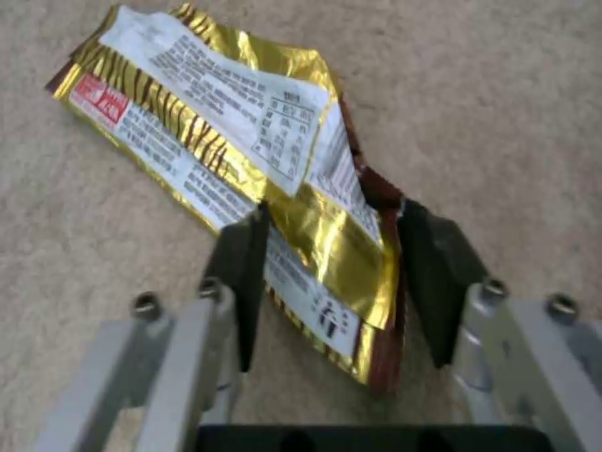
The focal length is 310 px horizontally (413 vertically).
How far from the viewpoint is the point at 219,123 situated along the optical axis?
0.13m

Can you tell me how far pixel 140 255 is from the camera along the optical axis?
12.4 cm

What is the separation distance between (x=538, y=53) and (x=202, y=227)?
5.67 inches

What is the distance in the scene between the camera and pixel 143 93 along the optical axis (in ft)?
0.45

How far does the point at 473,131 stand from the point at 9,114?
222mm

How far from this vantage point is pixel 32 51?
16.3 cm

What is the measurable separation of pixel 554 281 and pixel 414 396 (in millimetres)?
57

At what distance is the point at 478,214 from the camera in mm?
114

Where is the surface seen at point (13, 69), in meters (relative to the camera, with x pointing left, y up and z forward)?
(0.155, 0.063, 0.163)

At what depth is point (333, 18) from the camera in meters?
0.14

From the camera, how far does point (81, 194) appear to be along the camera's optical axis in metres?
0.14

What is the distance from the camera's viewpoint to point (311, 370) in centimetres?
11.2

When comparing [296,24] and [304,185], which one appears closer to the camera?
[304,185]

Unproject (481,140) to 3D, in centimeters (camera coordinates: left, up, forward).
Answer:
(-7.2, 2.6, 12.1)

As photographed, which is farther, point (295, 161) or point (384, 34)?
point (384, 34)

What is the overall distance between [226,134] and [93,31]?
0.10 m

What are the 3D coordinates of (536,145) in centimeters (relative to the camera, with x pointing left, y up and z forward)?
(-9.0, 2.3, 11.7)

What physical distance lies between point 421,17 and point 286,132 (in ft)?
0.23

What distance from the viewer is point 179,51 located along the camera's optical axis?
14.3 cm

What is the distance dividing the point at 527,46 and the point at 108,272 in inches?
7.17
